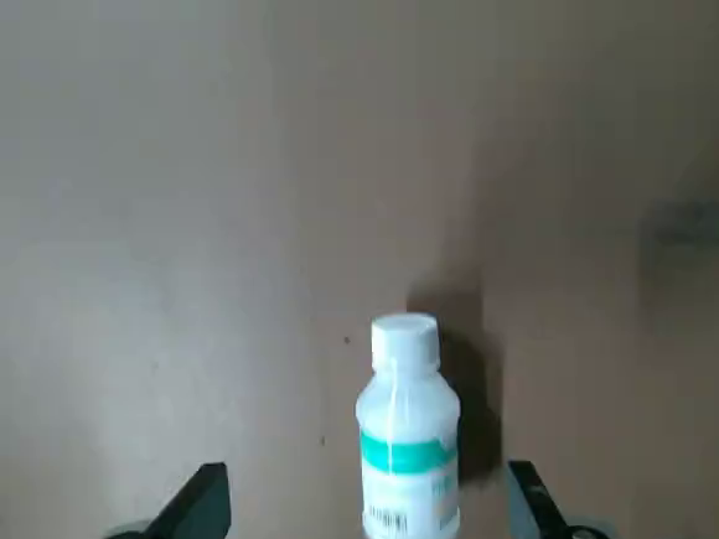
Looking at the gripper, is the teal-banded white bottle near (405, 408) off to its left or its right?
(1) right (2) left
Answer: (1)
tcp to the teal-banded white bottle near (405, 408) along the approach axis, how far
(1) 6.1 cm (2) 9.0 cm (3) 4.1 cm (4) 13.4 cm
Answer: (3)
